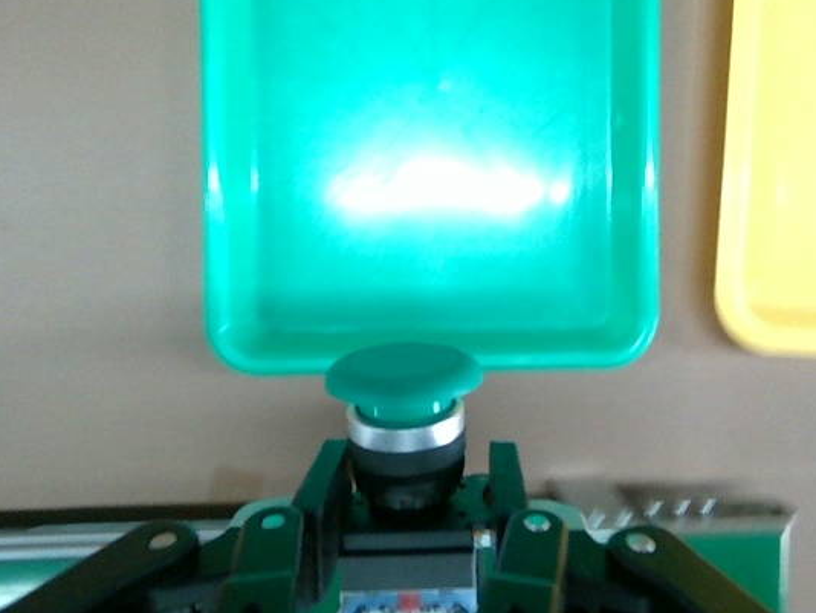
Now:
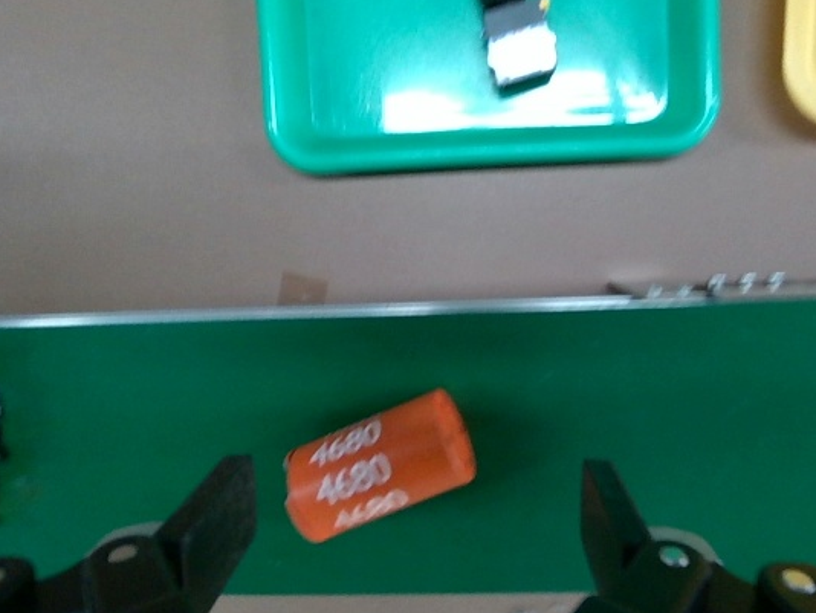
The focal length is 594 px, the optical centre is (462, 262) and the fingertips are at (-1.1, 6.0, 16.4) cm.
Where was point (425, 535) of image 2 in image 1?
out of view
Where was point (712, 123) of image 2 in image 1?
[650, 342]
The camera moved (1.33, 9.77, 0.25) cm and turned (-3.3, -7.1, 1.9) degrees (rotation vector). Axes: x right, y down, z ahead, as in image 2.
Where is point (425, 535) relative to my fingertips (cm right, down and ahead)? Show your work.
Match in image 1: out of view, so can't triangulate
Estimated depth ≈ 30.2 cm
Right of the camera = (x - centre x) × depth / focal length = (425 - 462) × 30.2 / 594 = -1.9 cm
Down from the camera = (y - centre y) × depth / focal length = (535 - 262) × 30.2 / 594 = 13.9 cm
From the fingertips = (right, down, depth) - fingertips = (-1.9, 13.9, 30.2) - (-1.1, 6.0, 16.4) = (-0.8, 7.9, 13.8) cm
Would closing now pinch that exact spot? no
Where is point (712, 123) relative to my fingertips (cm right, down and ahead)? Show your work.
Match in image 1: (650, 342)
Lens distortion: small
Without the rotation = (650, 342) rotated by (3.3, 7.1, -1.9) degrees = (735, 303)
Shift in y = 303 - 123 = 180 px
Pixels from centre = 303 - 262 = 41 px
Depth = (focal length × move down - pixels from centre × move ahead) / shift = (594 × 9.77 - 41 × 0.25) / 180 = (5803.38 - 10.25) / 180 = 5793.13 / 180 = 32.2 cm
Right of the camera ≈ 13.7 cm
Down from the camera ≈ -7.6 cm
From the fingertips = (right, down, depth) - fingertips = (13.7, -7.6, 32.2) - (-1.1, 6.0, 16.4) = (14.8, -13.6, 15.8) cm
Would closing now pinch that exact spot? no
